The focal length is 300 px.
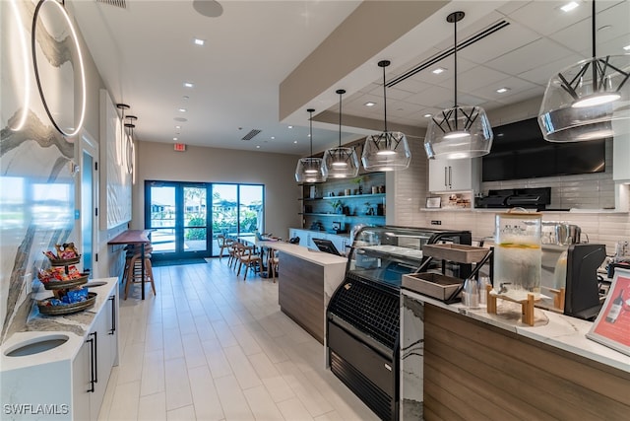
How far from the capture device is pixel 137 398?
2.45m

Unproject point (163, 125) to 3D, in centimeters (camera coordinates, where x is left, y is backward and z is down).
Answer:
(341, -668, -191)

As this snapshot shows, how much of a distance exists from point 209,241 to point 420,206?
636 cm

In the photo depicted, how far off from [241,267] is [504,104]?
6404 millimetres

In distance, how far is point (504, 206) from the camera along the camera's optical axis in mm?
4594

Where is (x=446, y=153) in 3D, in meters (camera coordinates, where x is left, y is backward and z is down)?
(-1.14, -2.56, -0.49)

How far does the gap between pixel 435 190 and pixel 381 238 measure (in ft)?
11.4

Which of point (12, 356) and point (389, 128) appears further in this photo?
point (389, 128)

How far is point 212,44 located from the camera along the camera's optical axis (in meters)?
3.31

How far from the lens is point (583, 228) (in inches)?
157

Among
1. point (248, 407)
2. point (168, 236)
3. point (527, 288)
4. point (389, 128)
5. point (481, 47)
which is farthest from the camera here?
point (168, 236)

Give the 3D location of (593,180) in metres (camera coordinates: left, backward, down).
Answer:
(-3.72, -3.96, -0.40)

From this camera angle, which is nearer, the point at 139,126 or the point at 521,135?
the point at 521,135

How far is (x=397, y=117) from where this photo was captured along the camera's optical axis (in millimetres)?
5465

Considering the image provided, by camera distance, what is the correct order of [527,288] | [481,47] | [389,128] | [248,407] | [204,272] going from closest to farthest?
1. [527,288]
2. [248,407]
3. [481,47]
4. [389,128]
5. [204,272]

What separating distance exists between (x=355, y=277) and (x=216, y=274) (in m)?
4.93

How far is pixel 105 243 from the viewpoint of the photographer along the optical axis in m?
4.50

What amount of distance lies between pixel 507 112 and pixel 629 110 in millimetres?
3717

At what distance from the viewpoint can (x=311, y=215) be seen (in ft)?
33.0

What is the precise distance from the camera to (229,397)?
246 cm

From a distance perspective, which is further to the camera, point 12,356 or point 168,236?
point 168,236

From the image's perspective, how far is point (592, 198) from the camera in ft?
13.0

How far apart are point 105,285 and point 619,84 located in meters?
3.86
